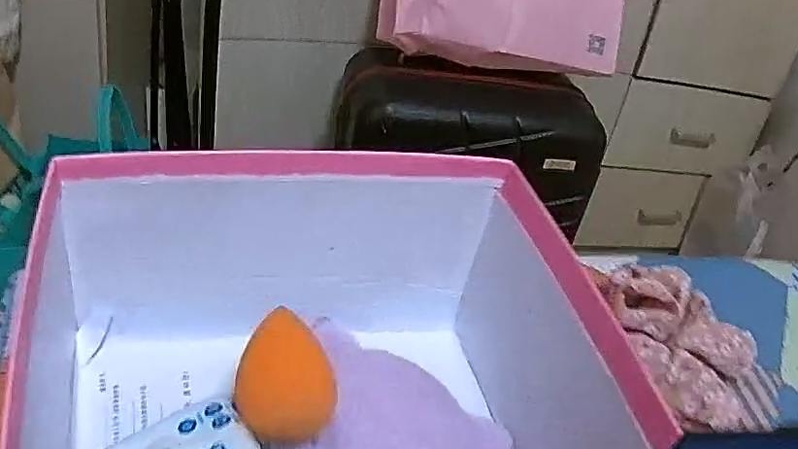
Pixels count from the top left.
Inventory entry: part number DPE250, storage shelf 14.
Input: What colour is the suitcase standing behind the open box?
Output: Black
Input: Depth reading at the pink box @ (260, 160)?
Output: In this image, the depth of the pink box @ (260, 160) is roughly 299 mm.
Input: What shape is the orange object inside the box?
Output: Like an egg or teardrop
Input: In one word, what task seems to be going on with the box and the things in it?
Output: Packing
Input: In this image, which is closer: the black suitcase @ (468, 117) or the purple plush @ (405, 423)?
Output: In this photo, of the black suitcase @ (468, 117) and the purple plush @ (405, 423), the one closer to the camera is the purple plush.
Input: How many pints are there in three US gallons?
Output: There are 24 US pints in three US gallons.
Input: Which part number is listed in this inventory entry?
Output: The part number listed is DPE250.
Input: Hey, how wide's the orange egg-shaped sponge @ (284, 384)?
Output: The orange egg-shaped sponge @ (284, 384) is roughly 47 mm across.
